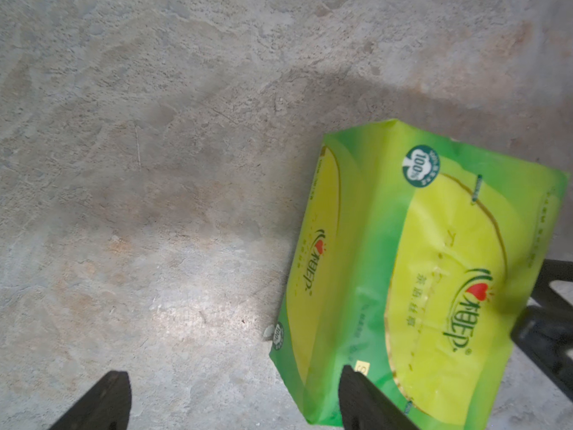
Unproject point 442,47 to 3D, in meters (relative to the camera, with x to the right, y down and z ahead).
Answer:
(0.091, -0.094, 0.192)

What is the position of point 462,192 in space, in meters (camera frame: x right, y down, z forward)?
(0.071, -0.008, 0.134)

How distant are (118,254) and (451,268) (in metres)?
0.170

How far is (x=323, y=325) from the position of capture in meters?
0.136

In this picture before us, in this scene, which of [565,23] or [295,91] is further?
[565,23]

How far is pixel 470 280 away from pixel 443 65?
0.125 m

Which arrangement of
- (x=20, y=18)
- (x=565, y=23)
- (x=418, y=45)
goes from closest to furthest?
(x=20, y=18), (x=418, y=45), (x=565, y=23)

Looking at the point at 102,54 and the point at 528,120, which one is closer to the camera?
the point at 102,54

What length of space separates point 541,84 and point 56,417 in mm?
368

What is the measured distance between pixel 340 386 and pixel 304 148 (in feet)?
0.393

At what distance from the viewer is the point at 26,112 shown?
0.428ft

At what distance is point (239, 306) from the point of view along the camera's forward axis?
0.179m

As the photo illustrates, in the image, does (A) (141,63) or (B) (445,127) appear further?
(B) (445,127)

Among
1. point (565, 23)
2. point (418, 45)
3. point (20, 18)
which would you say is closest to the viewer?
point (20, 18)

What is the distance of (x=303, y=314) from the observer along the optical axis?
0.151 metres

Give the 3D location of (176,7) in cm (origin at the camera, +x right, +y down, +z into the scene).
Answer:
(-6.0, -10.4, 14.6)

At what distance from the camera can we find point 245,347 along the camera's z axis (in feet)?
0.604

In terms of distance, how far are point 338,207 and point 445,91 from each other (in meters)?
0.114

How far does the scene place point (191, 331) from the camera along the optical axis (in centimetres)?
17.2

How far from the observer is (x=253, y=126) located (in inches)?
6.53

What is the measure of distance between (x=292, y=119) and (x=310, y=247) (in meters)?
0.071

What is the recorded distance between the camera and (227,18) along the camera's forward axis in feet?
0.505

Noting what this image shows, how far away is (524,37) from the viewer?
20.6cm
